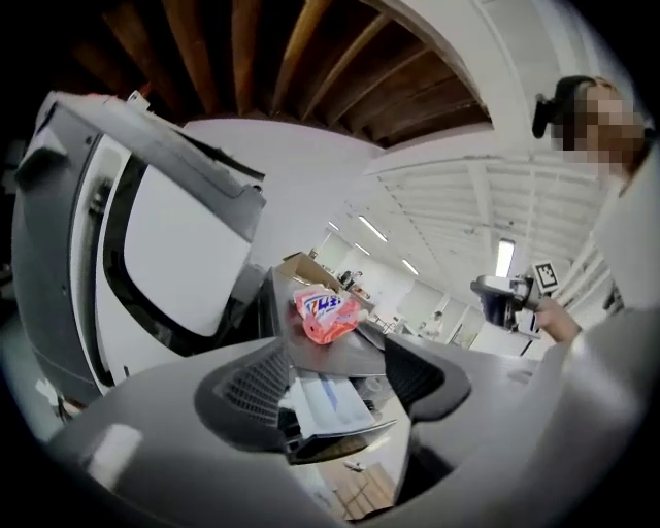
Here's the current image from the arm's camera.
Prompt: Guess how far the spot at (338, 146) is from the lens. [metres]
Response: 1.40 meters

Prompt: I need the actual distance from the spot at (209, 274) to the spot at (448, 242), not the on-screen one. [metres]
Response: 3.60 meters

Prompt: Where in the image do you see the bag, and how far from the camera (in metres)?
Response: (328, 315), 0.40 meters

